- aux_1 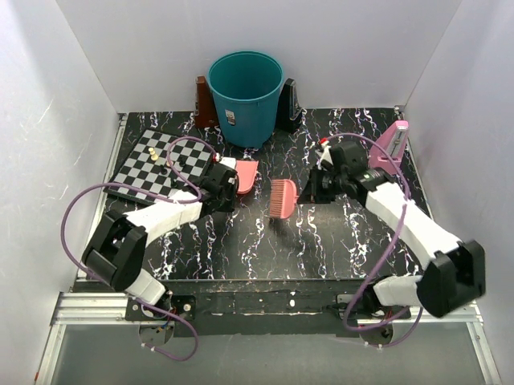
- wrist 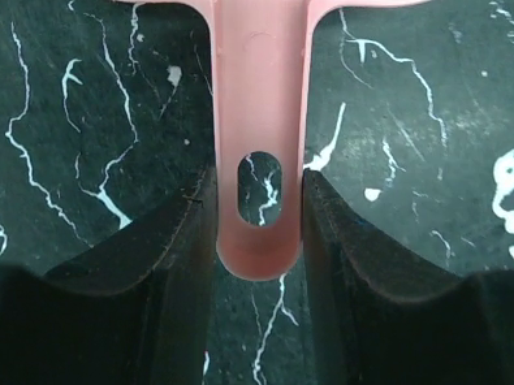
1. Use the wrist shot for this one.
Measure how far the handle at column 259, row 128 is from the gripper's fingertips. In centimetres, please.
2.1 cm.
